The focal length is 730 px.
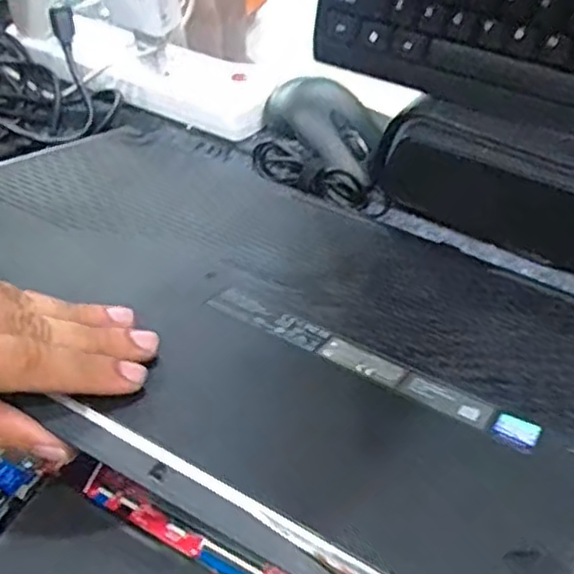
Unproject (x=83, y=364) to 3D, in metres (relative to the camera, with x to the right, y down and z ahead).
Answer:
(-0.077, 0.029, 0.272)

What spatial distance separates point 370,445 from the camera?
30.0cm

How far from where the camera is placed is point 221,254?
0.401 metres

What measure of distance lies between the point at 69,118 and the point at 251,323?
14.18 inches

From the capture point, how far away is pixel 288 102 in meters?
0.568

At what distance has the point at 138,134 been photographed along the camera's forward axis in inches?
22.45

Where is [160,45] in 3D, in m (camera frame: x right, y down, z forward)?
(-0.102, -0.194, 0.580)

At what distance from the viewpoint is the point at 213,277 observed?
0.381 m

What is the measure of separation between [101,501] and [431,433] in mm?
171

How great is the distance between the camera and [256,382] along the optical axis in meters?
0.317

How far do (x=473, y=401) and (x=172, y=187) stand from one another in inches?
9.69

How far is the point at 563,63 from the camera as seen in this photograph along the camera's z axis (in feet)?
1.370

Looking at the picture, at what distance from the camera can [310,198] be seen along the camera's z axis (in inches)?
19.89

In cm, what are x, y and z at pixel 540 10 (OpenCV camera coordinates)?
(14.1, -15.5, 41.0)

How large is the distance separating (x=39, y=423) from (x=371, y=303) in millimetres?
184

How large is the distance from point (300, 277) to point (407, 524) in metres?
0.167

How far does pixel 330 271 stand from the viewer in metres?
0.411

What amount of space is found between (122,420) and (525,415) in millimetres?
176
